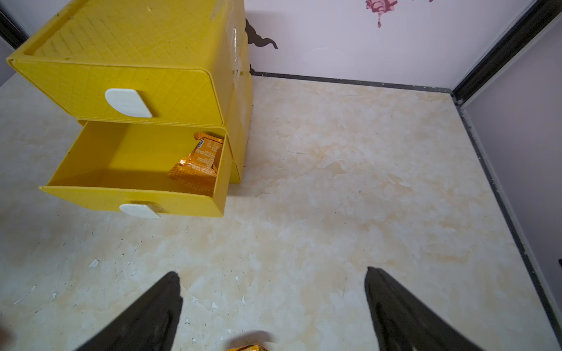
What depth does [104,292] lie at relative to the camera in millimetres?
287

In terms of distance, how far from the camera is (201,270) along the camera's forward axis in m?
0.303

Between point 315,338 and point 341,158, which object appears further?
point 341,158

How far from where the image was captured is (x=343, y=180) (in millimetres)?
378

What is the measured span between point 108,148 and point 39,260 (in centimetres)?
20.4

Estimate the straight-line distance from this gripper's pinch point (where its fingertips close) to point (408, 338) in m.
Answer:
0.054

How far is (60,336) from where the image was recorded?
26.3 cm

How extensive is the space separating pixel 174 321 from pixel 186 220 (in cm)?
26.6

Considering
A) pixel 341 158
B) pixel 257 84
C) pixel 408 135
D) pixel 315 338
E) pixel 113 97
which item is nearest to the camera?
pixel 113 97

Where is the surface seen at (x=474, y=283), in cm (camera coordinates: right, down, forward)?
(31.0, 16.5, 30.4)

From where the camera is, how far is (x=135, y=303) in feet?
0.236

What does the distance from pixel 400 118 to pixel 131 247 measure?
1.916 ft

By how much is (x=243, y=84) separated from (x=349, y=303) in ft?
1.188

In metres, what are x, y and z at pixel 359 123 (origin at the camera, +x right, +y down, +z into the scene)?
(0.194, -0.095, 0.446)

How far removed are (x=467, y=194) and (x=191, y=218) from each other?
1.676ft

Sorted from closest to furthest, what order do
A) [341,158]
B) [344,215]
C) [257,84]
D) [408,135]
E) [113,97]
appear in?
[113,97], [344,215], [341,158], [408,135], [257,84]

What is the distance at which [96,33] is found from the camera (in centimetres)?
20.7

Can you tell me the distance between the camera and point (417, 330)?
0.214 ft

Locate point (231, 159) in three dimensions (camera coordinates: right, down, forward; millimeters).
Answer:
(-61, -12, 281)

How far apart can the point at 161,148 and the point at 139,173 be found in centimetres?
4.6

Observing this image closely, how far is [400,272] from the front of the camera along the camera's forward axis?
30.8 cm

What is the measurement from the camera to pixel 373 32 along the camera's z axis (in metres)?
0.455

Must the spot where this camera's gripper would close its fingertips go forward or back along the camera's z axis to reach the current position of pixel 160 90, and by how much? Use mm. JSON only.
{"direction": "forward", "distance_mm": 103}

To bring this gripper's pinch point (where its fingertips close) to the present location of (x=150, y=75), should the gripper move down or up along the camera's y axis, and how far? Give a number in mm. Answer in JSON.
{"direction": "up", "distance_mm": 133}

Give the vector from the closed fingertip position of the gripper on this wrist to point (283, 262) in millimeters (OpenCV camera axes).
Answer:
(14, 87, 215)

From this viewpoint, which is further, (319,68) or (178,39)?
(319,68)

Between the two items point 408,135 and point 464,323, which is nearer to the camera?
point 464,323
